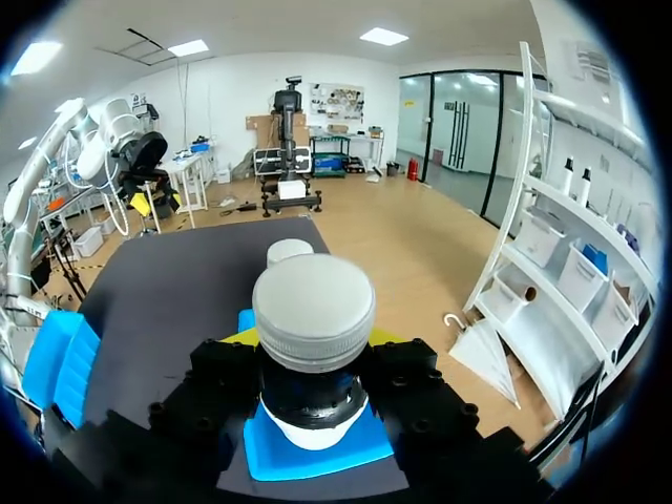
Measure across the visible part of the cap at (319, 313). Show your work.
Physical span ~ 4.0 cm
Endpoints: (255, 313), (374, 313)
Span in pixels = 374 - 255 = 119 px
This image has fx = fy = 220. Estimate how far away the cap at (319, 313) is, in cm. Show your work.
Depth = focal length * physical span / span in pixels = 220 * 4.0 / 119 = 7.4 cm
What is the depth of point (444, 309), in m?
1.35
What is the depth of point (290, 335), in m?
0.06
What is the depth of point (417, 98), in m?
3.40
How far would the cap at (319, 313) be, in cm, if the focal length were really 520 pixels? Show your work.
Depth = focal length * physical span / span in pixels = 520 * 4.0 / 119 = 17.5 cm
